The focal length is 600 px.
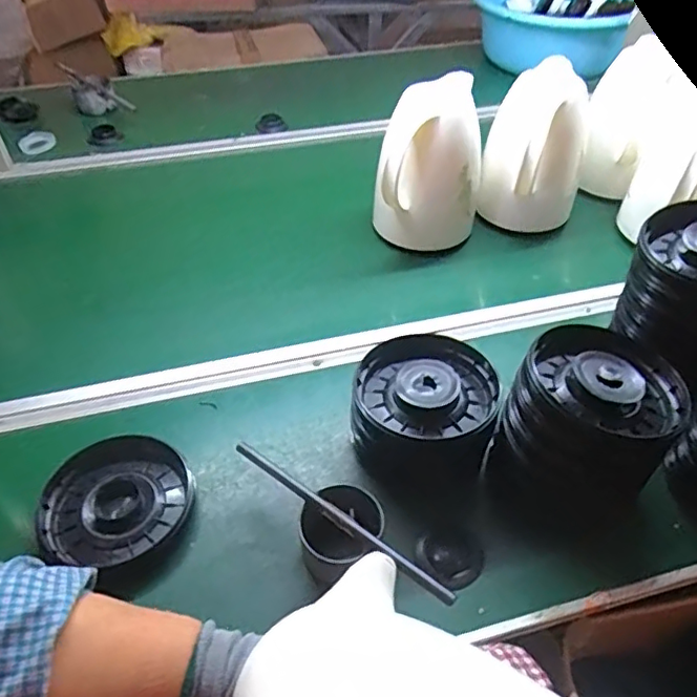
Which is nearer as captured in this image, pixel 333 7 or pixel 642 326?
pixel 642 326

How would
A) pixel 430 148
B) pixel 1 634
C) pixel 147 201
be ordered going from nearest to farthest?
pixel 1 634 → pixel 430 148 → pixel 147 201

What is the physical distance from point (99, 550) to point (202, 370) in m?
0.221

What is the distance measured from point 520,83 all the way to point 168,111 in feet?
1.847

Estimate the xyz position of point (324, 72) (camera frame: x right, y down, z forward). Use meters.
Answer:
(-0.043, -0.500, 1.084)

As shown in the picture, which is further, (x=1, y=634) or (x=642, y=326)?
(x=642, y=326)

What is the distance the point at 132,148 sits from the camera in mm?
941

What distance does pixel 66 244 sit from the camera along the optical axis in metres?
0.835

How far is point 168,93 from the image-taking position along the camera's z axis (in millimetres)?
1006

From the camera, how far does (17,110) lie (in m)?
0.999

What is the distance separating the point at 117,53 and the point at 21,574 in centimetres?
209.2

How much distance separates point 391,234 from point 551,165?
0.234m

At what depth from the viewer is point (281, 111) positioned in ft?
3.531

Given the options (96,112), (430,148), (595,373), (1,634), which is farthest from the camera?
(96,112)

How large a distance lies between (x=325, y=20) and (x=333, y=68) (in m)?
1.349

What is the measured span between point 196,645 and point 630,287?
56.3 centimetres

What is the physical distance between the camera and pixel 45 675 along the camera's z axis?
302mm

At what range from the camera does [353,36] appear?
2.379m

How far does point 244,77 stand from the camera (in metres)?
1.026

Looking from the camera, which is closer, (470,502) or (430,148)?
(470,502)

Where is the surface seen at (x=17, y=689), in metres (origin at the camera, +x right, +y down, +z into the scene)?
(-0.165, 0.170, 0.297)

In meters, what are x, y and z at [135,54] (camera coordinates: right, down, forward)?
(-0.708, -0.981, 1.989)

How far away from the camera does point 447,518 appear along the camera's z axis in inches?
23.02
